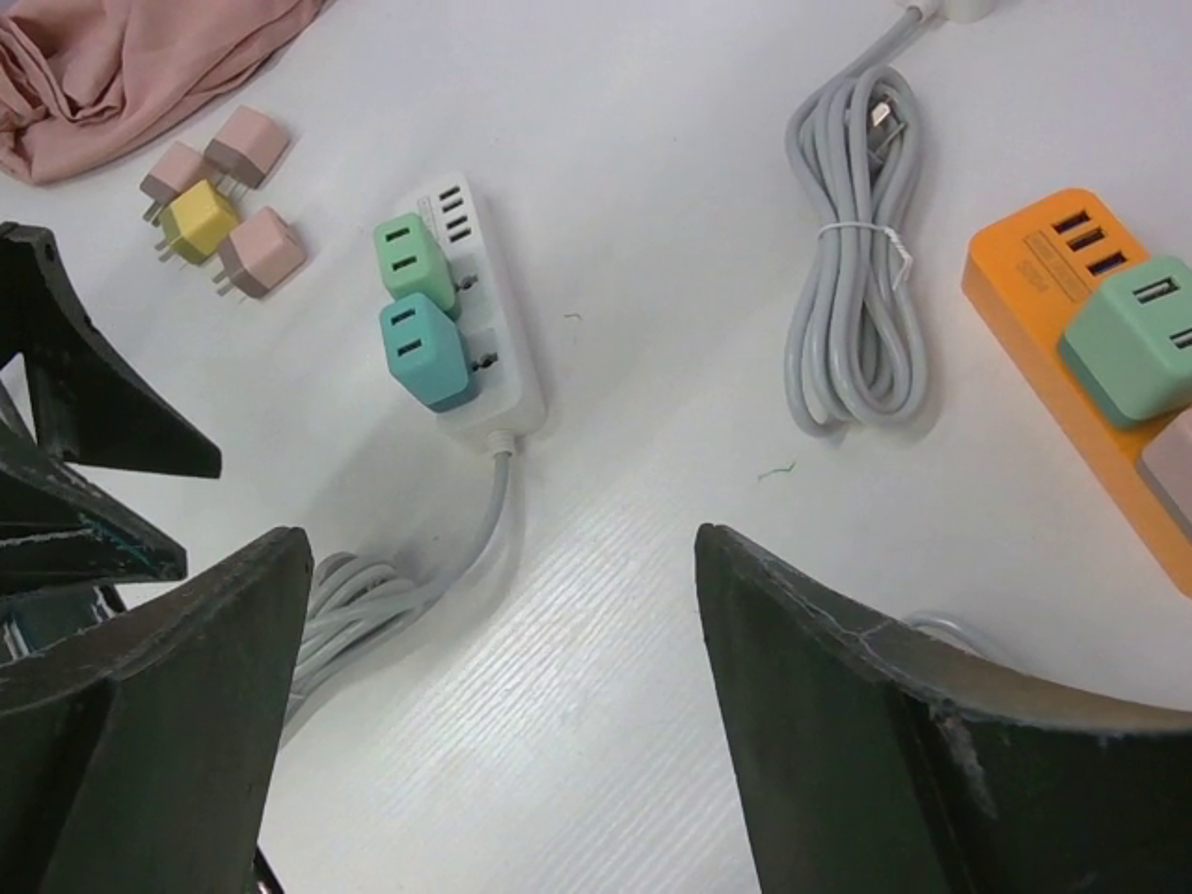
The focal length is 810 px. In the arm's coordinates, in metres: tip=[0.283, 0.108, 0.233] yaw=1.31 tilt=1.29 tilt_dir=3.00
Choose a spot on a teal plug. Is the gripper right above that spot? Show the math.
Teal plug: at (429, 352)
Spot straight below the gripper: (706, 667)
Offset right in the image ~ -0.097 m
Offset up in the image ~ 0.132 m
Image right, in the arm's axes = (cos(yaw), sin(yaw)) = (cos(1.31), sin(1.31)) = (0.258, 0.966)
Image up, in the arm's axes = (-sin(yaw), cos(yaw)) = (-0.966, 0.258)
Move = offset right * image right + offset up * image up = -0.097 * (0.258, 0.966) + 0.132 * (-0.966, 0.258) = (-0.153, -0.060) m
Goal = tip + move = (0.283, 0.108) + (-0.153, -0.060) = (0.130, 0.048) m
Length of the move = sqrt((-0.153)**2 + (-0.060)**2) = 0.164 m
Lined up (within 0.02 m)? 0.164 >= 0.02, so no
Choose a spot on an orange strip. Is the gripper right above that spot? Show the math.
Orange strip: at (1064, 405)
Spot straight below the gripper: (706, 667)
Offset right in the image ~ 0.146 m
Offset up in the image ~ 0.088 m
Image right, in the arm's axes = (cos(yaw), sin(yaw)) = (cos(1.31), sin(1.31)) = (0.258, 0.966)
Image up, in the arm's axes = (-sin(yaw), cos(yaw)) = (-0.966, 0.258)
Move = offset right * image right + offset up * image up = 0.146 * (0.258, 0.966) + 0.088 * (-0.966, 0.258) = (-0.047, 0.164) m
Goal = tip + move = (0.283, 0.108) + (-0.047, 0.164) = (0.236, 0.272) m
Length of the move = sqrt((-0.047)**2 + 0.164**2) = 0.171 m
Lined up (within 0.02 m)? 0.171 >= 0.02, so no
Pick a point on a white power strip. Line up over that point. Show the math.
White power strip: at (488, 317)
Spot straight below the gripper: (706, 667)
Offset right in the image ~ -0.089 m
Offset up in the image ~ 0.175 m
Image right, in the arm's axes = (cos(yaw), sin(yaw)) = (cos(1.31), sin(1.31)) = (0.258, 0.966)
Image up, in the arm's axes = (-sin(yaw), cos(yaw)) = (-0.966, 0.258)
Move = offset right * image right + offset up * image up = -0.089 * (0.258, 0.966) + 0.175 * (-0.966, 0.258) = (-0.192, -0.041) m
Goal = tip + move = (0.283, 0.108) + (-0.192, -0.041) = (0.091, 0.067) m
Length of the move = sqrt((-0.192)**2 + (-0.041)**2) = 0.196 m
Lined up already (within 0.02 m)? 0.196 >= 0.02, so no
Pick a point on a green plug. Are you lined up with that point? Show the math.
Green plug: at (406, 257)
Spot straight below the gripper: (706, 667)
Offset right in the image ~ -0.113 m
Offset up in the image ~ 0.189 m
Image right, in the arm's axes = (cos(yaw), sin(yaw)) = (cos(1.31), sin(1.31)) = (0.258, 0.966)
Image up, in the arm's axes = (-sin(yaw), cos(yaw)) = (-0.966, 0.258)
Move = offset right * image right + offset up * image up = -0.113 * (0.258, 0.966) + 0.189 * (-0.966, 0.258) = (-0.212, -0.060) m
Goal = tip + move = (0.283, 0.108) + (-0.212, -0.060) = (0.071, 0.048) m
Length of the move = sqrt((-0.212)**2 + (-0.060)**2) = 0.220 m
Lined up (within 0.02 m)? 0.220 >= 0.02, so no
